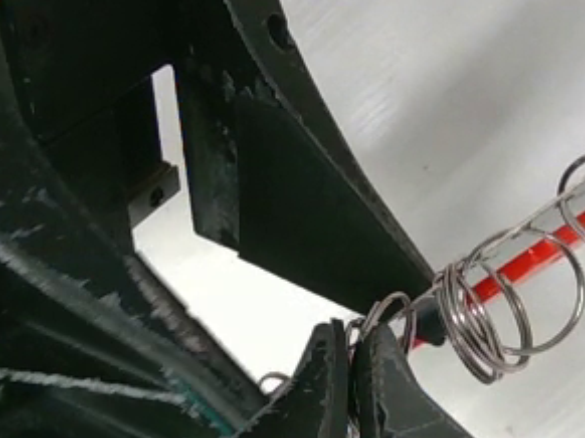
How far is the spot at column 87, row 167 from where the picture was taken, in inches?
7.0 in.
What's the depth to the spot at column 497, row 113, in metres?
0.299 m.
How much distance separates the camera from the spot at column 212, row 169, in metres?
0.204 m.
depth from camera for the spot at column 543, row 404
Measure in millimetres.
285 mm.
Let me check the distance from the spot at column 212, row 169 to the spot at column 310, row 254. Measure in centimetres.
3.3 cm.
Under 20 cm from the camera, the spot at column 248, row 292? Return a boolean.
False
